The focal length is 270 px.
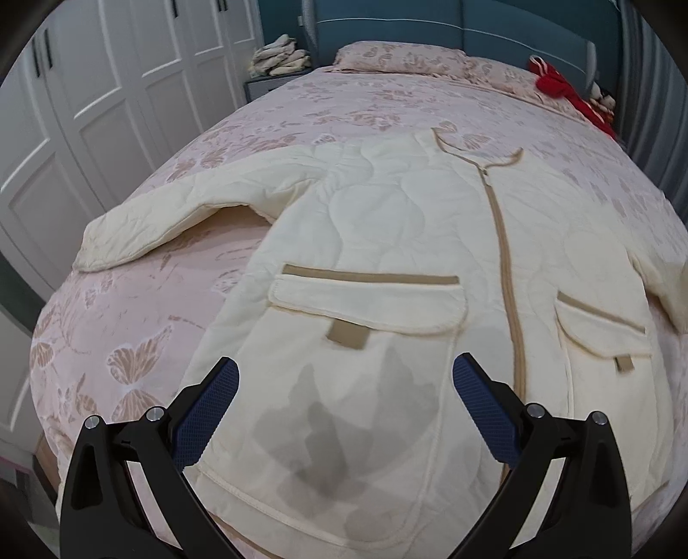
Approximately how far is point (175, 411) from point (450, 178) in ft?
1.19

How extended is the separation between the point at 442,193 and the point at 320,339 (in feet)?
0.75

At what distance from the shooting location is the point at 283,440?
0.459 feet

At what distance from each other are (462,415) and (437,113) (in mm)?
679

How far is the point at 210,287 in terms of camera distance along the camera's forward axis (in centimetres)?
25.4

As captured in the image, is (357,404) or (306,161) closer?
(357,404)

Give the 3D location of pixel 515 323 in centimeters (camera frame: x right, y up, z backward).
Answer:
(14.3, -3.7, -18.6)

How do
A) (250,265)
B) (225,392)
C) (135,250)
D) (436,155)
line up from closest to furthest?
(225,392) < (250,265) < (135,250) < (436,155)

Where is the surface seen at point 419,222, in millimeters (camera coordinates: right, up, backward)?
(78, 59, -263)

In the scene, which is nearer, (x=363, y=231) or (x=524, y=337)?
(x=524, y=337)

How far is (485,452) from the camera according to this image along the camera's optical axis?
0.13 metres

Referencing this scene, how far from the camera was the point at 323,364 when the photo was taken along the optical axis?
173 mm

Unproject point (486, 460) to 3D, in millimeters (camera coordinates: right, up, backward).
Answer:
(92, -117, -123)

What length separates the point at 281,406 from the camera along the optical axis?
15.4 centimetres

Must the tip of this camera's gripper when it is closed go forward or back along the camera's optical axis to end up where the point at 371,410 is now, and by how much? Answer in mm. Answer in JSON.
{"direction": "forward", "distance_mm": 20}

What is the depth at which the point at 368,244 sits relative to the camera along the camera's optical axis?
0.806ft

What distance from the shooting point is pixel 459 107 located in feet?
1.96

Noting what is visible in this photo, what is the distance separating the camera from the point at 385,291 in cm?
21.2

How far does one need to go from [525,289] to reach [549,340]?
0.185 ft

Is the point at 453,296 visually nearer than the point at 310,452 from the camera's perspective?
No

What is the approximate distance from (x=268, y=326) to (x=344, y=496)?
0.440ft

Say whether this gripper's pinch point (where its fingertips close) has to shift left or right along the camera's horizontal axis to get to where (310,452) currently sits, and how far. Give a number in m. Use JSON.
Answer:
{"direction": "left", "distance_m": 0.020}

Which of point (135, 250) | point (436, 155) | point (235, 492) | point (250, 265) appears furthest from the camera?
point (436, 155)

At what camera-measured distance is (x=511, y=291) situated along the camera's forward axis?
0.21m

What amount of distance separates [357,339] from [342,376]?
0.093 feet

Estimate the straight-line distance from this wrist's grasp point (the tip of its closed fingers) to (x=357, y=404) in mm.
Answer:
50

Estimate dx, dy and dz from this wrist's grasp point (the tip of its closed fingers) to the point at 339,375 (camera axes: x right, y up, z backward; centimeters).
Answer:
(-0.3, -2.8, -3.6)
